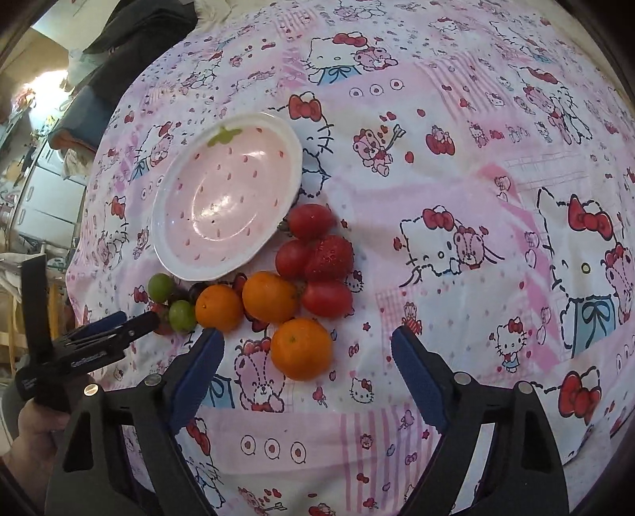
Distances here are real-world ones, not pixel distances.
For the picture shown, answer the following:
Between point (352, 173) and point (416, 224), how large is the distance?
7.5 cm

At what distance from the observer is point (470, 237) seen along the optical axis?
14.2 centimetres

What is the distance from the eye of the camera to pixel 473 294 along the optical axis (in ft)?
0.445

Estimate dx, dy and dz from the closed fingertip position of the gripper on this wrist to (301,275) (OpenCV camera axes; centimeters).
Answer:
(-0.5, -2.8, 5.1)

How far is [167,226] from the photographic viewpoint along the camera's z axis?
260mm

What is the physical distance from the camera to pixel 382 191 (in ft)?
0.603

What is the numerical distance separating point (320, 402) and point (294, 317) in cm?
6.7

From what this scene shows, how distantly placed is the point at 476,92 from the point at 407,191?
142mm

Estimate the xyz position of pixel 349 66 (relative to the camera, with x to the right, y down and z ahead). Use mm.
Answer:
(49, -232, 215)

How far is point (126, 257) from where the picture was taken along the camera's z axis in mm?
287

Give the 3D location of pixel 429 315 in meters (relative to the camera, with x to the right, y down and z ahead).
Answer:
(0.080, 0.034, 0.144)

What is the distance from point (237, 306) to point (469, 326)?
0.590 ft

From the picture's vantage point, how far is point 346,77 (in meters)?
0.212

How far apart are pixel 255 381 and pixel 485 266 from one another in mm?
194

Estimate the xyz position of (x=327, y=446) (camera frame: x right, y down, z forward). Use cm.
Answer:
(1.4, 12.7, 13.6)

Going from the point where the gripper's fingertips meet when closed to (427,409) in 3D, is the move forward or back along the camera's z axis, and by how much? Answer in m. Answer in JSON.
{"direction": "back", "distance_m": 0.061}

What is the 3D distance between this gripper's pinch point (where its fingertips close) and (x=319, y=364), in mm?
35

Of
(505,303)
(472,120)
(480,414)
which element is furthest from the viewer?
(472,120)

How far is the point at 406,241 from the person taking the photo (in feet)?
0.530

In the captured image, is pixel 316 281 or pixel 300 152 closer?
pixel 316 281

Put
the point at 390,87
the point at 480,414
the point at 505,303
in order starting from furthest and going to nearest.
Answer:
the point at 390,87, the point at 505,303, the point at 480,414

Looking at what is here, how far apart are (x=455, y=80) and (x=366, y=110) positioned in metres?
0.107

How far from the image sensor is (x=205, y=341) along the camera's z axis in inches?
3.82

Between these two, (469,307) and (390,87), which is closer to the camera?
(469,307)

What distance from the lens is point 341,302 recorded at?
167 millimetres

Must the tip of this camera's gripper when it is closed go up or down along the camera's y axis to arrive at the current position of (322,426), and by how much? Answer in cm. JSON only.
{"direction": "down", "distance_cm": 7.8}
